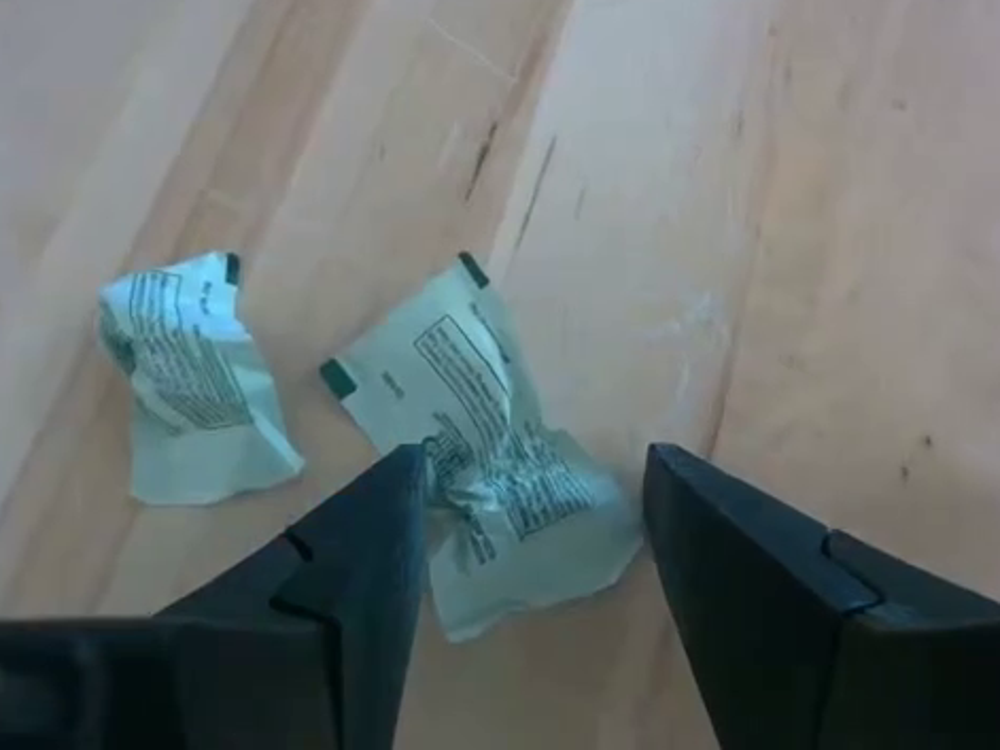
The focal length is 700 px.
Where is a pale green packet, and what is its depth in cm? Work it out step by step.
Position in the image: (432, 385)
Edge pixels: (380, 324), (560, 600)
Size in the image = √((560 − 380)² + (600 − 324)²) = 330 px
True size ≈ 5.5 cm
Distance = focal length × true size ÷ size in the image = 700 × 5.5 ÷ 330 = 11.7 cm
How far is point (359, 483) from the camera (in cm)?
8.8
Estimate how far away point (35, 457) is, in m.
0.123
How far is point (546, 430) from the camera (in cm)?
11.5
